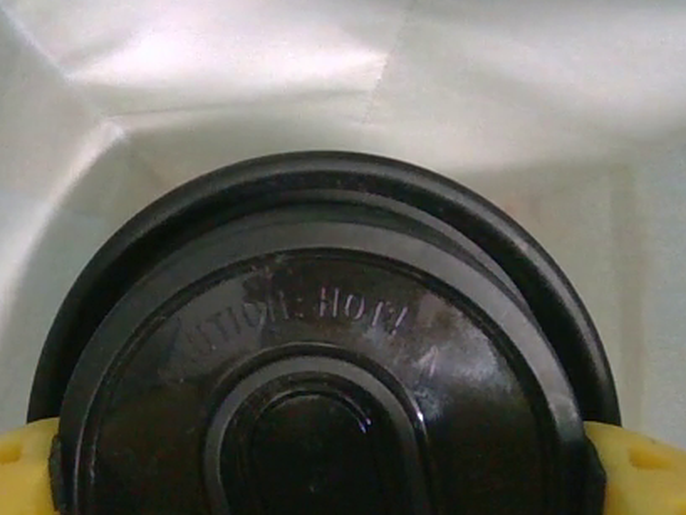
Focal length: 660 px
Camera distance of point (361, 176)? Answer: 9.1 cm
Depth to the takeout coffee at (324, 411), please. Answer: 8.2 cm
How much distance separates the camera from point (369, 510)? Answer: 8.3 cm
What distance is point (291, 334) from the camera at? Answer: 8.2 cm
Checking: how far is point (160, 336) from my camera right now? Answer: 8.2 cm
